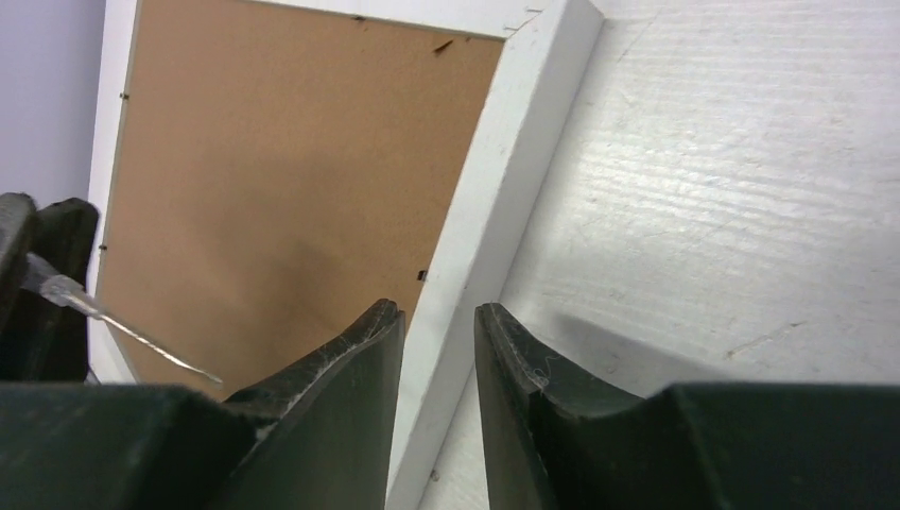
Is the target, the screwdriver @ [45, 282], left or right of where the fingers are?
left
